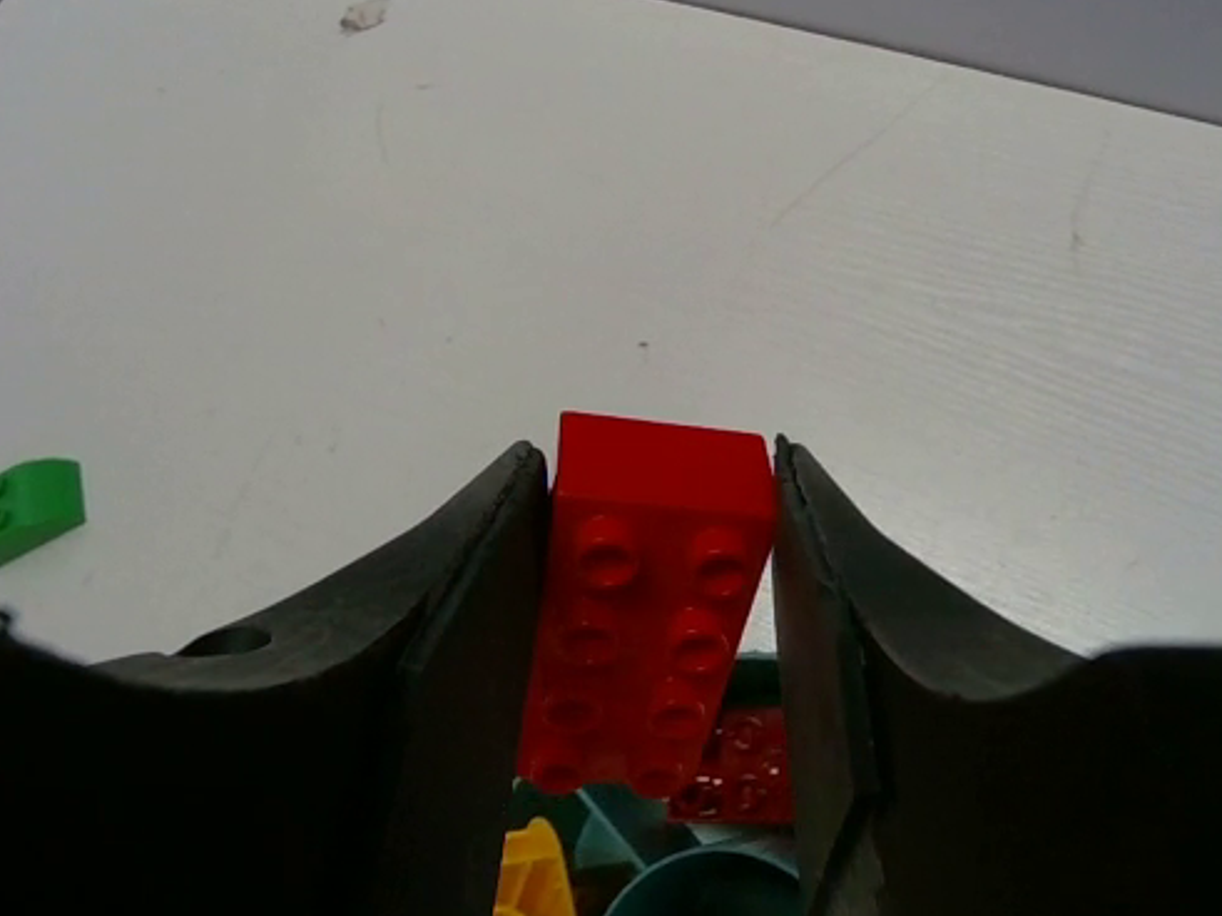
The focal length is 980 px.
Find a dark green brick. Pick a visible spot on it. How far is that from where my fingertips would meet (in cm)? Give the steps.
Where the fingertips would meet: pixel (661, 469), depth ≈ 14.9 cm
Dark green brick: pixel (18, 509), depth ≈ 41.6 cm
Ahead = object depth - fingertip depth = 41.6 - 14.9 = 26.7 cm
Right of the fingertips ≈ -28.9 cm
Down from the fingertips ≈ 4.7 cm
Distance = √(ahead² + right² + down²) = √(26.7² + (-28.9)² + 4.7²) = 39.6 cm
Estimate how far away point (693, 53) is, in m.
0.455
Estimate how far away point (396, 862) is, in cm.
7.3
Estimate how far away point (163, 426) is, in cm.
43.9
